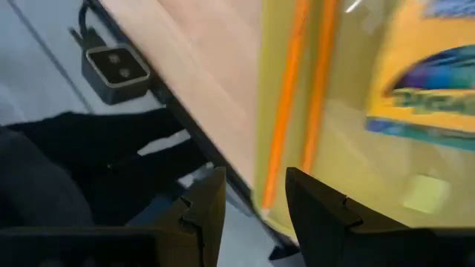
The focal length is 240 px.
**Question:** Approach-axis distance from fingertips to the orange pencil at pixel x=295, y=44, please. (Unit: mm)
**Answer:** Around 60 mm to go.

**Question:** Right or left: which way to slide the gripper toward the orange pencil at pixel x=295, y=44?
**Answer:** Right, judging by the image.

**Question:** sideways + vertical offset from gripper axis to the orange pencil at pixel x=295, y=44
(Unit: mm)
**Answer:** The gripper should go 26 mm right and 56 mm up.

